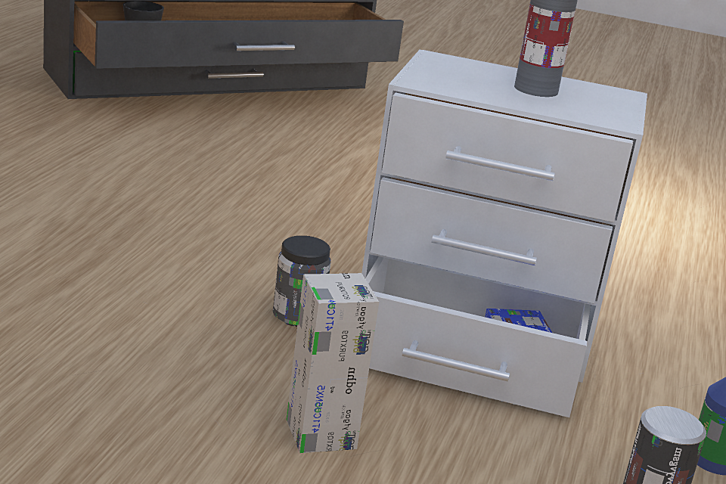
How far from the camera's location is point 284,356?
154.3 cm

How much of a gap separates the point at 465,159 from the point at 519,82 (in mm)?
160

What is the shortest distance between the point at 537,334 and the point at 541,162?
8.65 inches

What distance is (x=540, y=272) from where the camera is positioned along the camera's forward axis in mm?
1522

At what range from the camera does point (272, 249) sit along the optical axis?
72.34 inches

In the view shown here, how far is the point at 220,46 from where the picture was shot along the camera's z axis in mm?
2295

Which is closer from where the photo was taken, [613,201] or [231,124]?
[613,201]

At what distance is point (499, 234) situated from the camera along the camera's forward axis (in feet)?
4.972

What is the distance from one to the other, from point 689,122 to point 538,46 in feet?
4.531

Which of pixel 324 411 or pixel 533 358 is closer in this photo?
pixel 324 411

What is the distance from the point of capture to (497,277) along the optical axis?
60.64 inches

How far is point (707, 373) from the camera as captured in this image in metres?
1.650

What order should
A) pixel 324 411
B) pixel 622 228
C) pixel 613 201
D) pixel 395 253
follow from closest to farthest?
pixel 324 411
pixel 613 201
pixel 395 253
pixel 622 228

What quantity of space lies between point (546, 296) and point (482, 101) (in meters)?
0.328

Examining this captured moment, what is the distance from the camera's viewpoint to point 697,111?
2.860 m

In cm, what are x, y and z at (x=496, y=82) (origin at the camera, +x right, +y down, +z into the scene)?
(18.2, -21.7, 155.8)

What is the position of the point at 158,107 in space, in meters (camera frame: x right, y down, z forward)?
(-0.425, -0.281, 2.380)

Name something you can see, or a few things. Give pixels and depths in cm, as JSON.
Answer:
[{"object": "box", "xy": [331, 361], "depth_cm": 130.3}]
